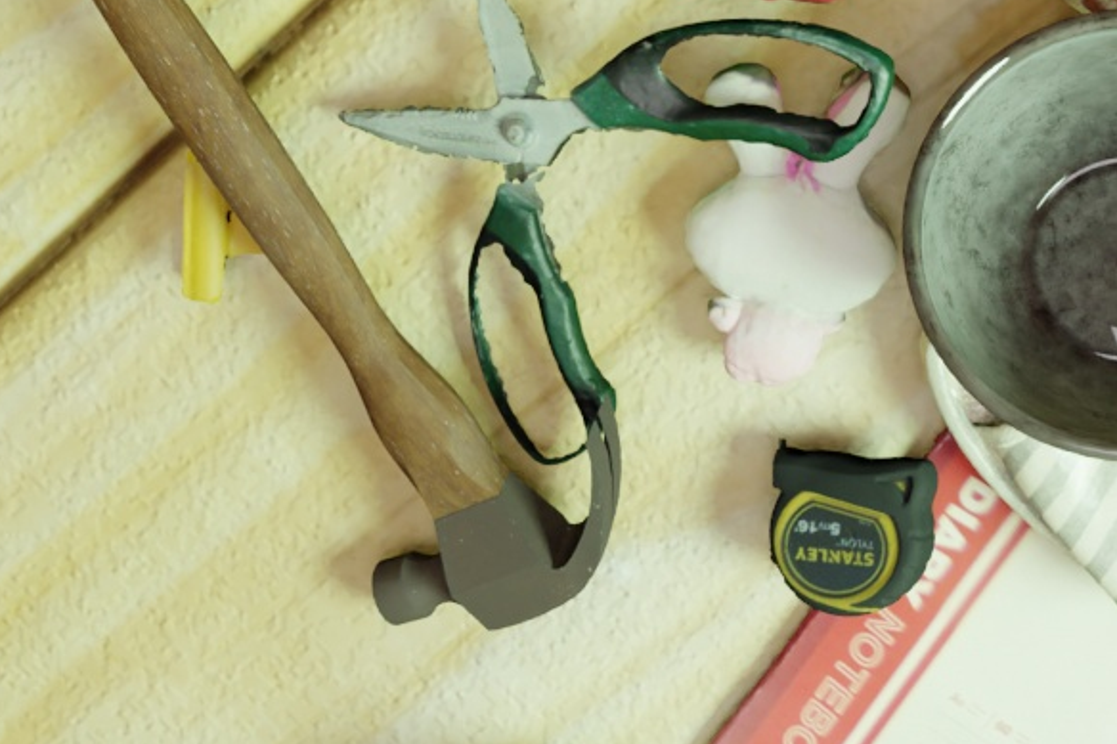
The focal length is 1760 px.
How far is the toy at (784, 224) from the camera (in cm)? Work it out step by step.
Edges: (766, 66), (742, 381)
True size ≈ 11.3 cm
Size in the image = √((766 - 742)² + (381 - 66)²) = 316 px
Distance from the camera = focal length · true size / size in the image = 1760 · 11.3 / 316 = 62.9 cm
